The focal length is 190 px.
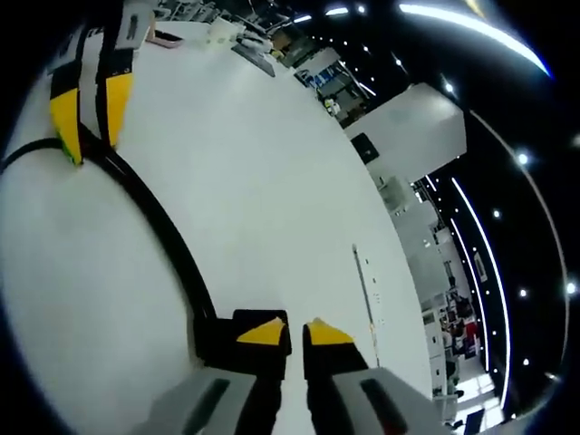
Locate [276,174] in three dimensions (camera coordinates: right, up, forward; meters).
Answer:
(-0.018, 0.066, 0.215)

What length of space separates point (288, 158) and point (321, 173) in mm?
94

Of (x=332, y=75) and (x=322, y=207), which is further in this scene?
(x=332, y=75)

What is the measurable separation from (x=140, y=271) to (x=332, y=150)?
53.7cm

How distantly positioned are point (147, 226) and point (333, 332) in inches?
4.64

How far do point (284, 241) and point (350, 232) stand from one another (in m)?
0.172

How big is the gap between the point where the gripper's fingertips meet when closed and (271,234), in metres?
0.070

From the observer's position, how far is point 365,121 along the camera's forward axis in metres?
2.702

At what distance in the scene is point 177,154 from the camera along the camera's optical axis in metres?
0.120

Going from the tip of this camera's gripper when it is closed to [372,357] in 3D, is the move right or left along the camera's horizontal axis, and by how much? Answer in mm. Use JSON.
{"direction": "right", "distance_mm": 97}

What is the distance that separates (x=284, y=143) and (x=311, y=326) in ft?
0.858

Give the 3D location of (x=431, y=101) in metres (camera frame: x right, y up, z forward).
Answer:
(2.319, 2.162, 1.957)

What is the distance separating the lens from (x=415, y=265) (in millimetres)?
787

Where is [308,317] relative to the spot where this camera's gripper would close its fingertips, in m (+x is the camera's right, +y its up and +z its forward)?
(0.003, -0.019, 0.023)

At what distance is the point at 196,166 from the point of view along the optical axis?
131 mm

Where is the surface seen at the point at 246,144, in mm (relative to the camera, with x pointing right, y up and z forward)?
(-51, 98, 197)

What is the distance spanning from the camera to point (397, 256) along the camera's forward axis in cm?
57.6

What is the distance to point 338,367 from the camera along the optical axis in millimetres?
60

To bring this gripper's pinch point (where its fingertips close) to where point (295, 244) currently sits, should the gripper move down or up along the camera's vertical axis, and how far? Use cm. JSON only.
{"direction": "up", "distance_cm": 4.2}

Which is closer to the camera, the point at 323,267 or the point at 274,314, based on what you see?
the point at 274,314

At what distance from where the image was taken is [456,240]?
468.6cm

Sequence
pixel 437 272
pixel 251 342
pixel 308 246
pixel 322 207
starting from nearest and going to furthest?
pixel 251 342 < pixel 308 246 < pixel 322 207 < pixel 437 272

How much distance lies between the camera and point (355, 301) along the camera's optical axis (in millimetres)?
225

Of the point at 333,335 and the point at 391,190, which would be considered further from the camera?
the point at 391,190

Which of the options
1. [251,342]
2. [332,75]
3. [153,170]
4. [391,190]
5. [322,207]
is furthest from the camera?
[332,75]

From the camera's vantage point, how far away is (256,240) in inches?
5.79

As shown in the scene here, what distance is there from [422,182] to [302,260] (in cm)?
629.7
